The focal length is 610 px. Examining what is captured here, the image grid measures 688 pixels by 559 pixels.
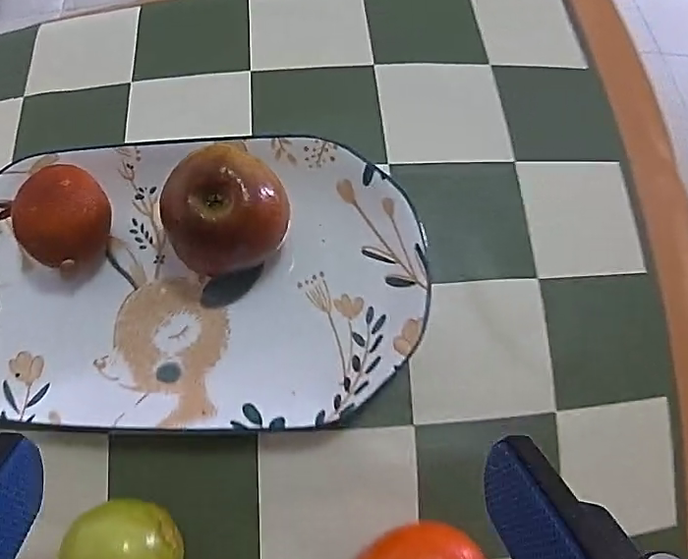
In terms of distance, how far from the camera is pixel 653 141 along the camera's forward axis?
0.366m

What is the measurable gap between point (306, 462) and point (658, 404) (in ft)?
0.664

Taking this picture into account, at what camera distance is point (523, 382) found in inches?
12.32

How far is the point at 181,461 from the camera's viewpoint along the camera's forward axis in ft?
0.959

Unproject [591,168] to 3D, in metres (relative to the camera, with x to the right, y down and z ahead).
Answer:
(0.158, -0.069, 0.358)

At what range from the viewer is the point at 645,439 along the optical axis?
0.999ft

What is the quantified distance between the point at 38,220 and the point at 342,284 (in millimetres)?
160

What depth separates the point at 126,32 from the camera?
1.246ft

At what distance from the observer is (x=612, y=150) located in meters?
0.363

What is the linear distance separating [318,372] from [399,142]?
14.7 centimetres

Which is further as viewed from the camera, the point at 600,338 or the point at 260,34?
the point at 260,34

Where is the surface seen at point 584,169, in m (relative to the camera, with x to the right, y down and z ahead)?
(0.153, -0.068, 0.357)

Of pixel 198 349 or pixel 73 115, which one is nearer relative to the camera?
pixel 198 349

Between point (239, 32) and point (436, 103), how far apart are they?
0.140m

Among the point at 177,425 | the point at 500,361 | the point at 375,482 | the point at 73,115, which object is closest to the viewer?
the point at 177,425

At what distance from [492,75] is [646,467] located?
0.259 metres

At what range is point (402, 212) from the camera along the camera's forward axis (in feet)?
1.023

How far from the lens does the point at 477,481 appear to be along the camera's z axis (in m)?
0.296

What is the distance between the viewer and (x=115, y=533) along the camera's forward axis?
23.8 cm

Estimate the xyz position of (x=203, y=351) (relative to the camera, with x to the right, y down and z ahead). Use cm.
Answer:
(-7.1, 3.7, 30.4)

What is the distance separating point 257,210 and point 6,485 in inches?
7.82

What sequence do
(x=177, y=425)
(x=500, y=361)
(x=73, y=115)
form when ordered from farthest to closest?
(x=73, y=115) > (x=500, y=361) > (x=177, y=425)

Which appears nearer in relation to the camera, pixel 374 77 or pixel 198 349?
pixel 198 349
